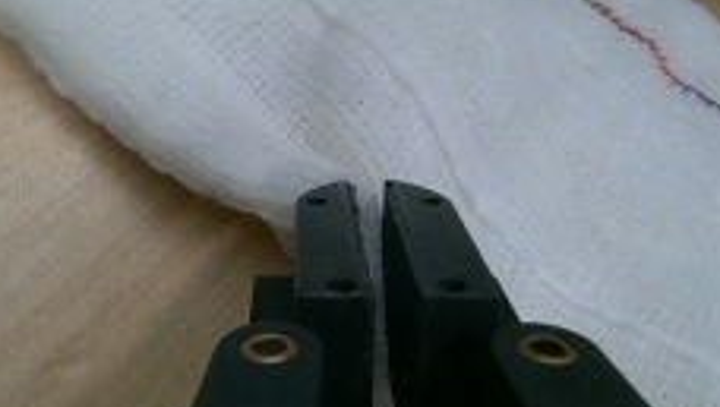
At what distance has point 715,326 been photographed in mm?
128

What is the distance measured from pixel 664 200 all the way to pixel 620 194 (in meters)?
0.011

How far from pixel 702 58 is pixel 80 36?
15.3cm

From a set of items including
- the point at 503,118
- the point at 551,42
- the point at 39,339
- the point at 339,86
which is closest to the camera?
the point at 39,339

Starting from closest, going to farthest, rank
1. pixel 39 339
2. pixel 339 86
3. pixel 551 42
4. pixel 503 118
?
pixel 39 339 → pixel 339 86 → pixel 503 118 → pixel 551 42

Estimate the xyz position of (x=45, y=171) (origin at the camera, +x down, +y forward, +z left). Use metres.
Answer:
(-0.005, 0.107, 0.051)

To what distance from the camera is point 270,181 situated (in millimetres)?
101

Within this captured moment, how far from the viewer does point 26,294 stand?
97 millimetres

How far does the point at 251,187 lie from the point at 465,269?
0.037 m

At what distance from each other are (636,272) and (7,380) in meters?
0.107

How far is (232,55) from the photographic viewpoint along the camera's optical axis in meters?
0.114

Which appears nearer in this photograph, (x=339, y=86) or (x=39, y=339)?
(x=39, y=339)

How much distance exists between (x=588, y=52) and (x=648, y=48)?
20mm

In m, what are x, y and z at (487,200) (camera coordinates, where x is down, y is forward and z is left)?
(-0.001, 0.126, -0.022)

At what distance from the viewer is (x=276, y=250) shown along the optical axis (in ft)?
0.335

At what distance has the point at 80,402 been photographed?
0.308 feet

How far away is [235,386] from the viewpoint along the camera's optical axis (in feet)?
0.201

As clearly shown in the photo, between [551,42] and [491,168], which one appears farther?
[551,42]

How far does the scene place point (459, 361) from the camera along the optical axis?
7.5 centimetres

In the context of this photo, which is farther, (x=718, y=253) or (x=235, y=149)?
(x=718, y=253)

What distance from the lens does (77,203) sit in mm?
107

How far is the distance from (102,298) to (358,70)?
2.25 inches

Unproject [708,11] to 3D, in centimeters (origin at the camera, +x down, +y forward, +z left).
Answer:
(-5.3, 19.7, -9.6)
